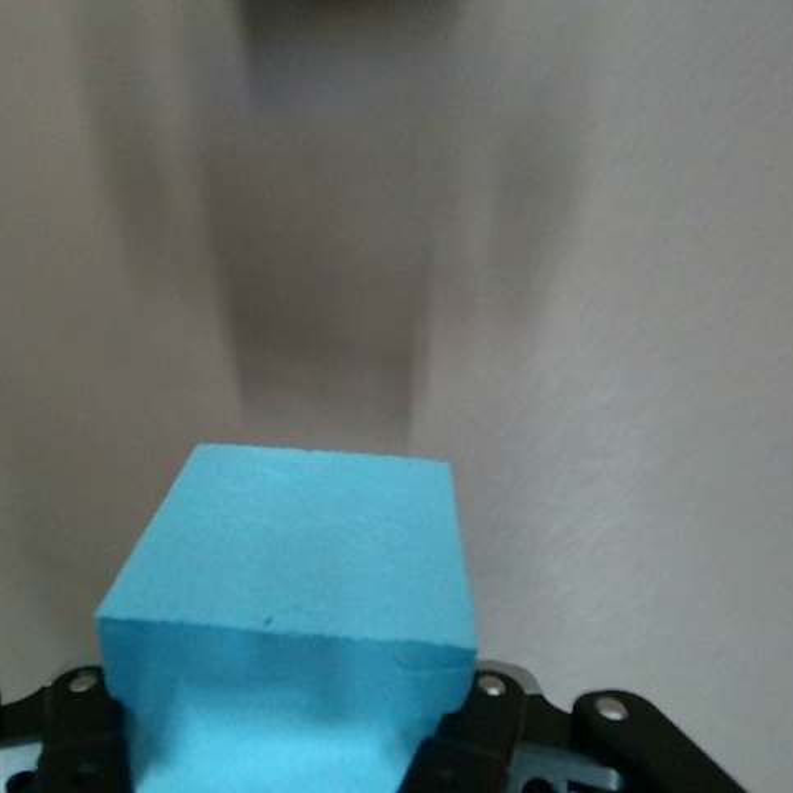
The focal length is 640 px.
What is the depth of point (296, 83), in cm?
18.6
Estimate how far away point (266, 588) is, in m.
0.10
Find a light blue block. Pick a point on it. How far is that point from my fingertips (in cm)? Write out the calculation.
Where the fingertips would meet: at (307, 645), depth ≈ 16.4 cm
Light blue block: at (288, 640), depth ≈ 9.5 cm
Forward = object depth - fingertip depth = 9.5 - 16.4 = -6.9 cm
Right of the fingertips ≈ 0.2 cm
Down from the fingertips ≈ -2.7 cm
Straight-line distance = √(forward² + right² + down²) = √((-6.9)² + 0.2² + (-2.7)²) = 7.4 cm
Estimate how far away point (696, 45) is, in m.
0.16
